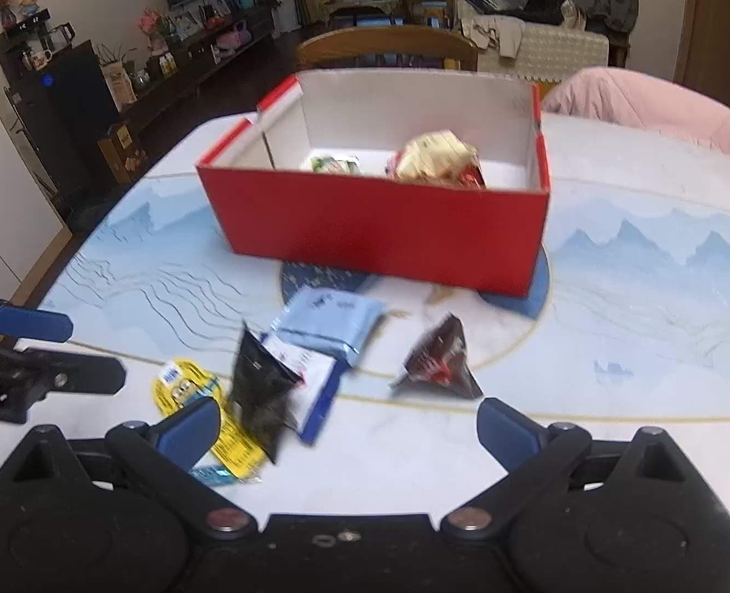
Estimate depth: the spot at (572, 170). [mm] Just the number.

430

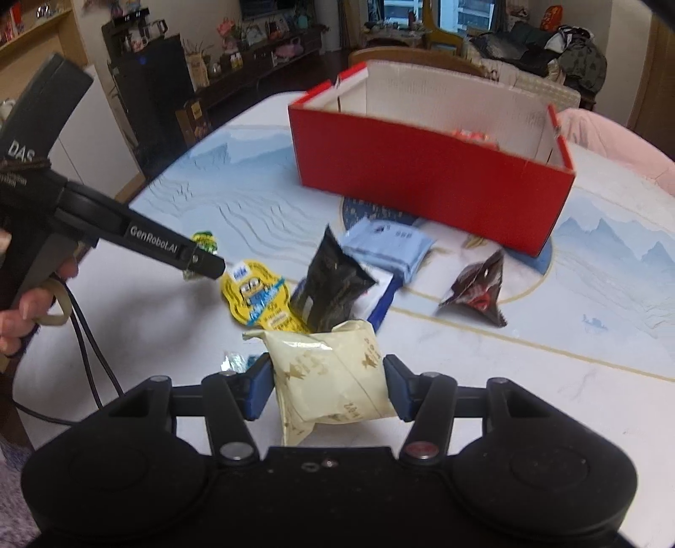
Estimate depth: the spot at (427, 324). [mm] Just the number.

242

